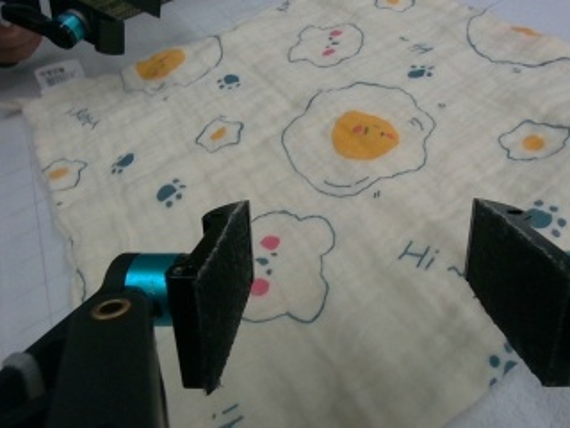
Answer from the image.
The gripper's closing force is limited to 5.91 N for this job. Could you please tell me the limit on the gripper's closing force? 5.91 N
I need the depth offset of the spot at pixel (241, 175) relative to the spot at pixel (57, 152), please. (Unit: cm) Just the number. -5
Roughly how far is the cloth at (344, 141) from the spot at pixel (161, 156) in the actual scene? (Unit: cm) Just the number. 10
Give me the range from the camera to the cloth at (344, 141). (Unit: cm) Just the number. 20
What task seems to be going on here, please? Possibly handling or folding a cloth
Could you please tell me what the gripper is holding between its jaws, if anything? The gripper's jaws are open and it isn't holding anything.
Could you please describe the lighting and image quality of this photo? The lighting is somewhat dim and even, and the image is slightly soft and grainy.
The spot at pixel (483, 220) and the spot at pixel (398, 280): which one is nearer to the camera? spot at pixel (483, 220)
